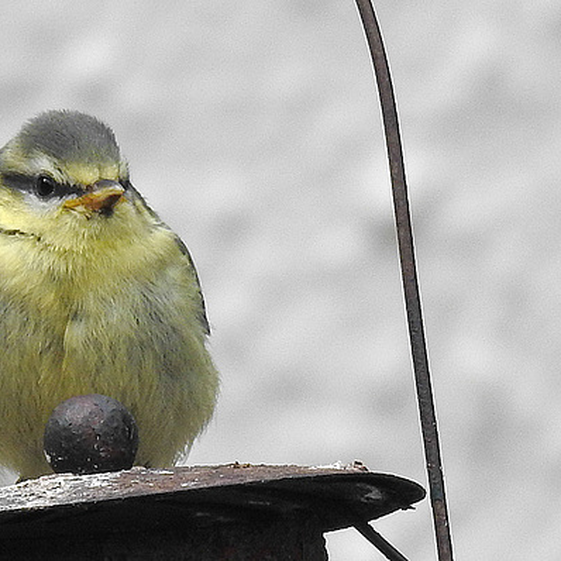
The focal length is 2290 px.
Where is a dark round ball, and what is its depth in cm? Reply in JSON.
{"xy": [90, 436], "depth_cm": 45.2}
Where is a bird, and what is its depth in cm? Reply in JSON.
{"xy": [68, 305], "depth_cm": 58.5}
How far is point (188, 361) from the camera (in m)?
0.600
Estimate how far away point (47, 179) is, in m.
0.604
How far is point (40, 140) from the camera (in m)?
0.616
